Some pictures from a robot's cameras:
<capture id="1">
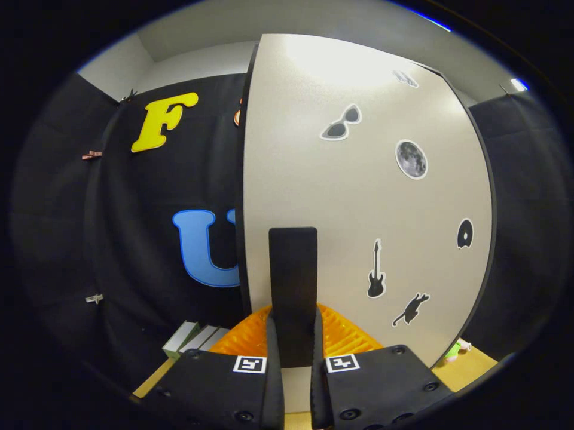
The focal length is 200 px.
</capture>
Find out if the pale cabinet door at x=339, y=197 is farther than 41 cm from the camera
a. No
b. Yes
a. No

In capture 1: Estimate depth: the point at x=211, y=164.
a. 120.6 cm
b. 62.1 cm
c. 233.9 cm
b. 62.1 cm

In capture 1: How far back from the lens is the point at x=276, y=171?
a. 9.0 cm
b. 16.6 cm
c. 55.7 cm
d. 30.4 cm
b. 16.6 cm

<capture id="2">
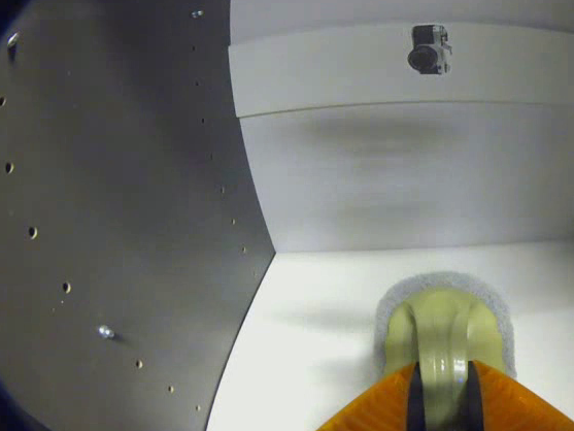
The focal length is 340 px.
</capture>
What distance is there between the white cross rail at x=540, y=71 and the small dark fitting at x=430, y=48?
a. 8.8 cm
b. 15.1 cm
a. 8.8 cm

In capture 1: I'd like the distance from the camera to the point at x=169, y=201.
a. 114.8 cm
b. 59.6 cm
b. 59.6 cm

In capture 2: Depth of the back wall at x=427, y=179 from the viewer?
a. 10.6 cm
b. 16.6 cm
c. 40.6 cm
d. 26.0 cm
d. 26.0 cm

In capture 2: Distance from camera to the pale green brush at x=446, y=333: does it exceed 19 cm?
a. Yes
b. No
b. No

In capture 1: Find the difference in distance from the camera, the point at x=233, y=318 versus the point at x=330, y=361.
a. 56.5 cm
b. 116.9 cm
a. 56.5 cm

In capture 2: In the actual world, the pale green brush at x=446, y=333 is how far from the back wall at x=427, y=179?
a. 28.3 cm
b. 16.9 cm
b. 16.9 cm

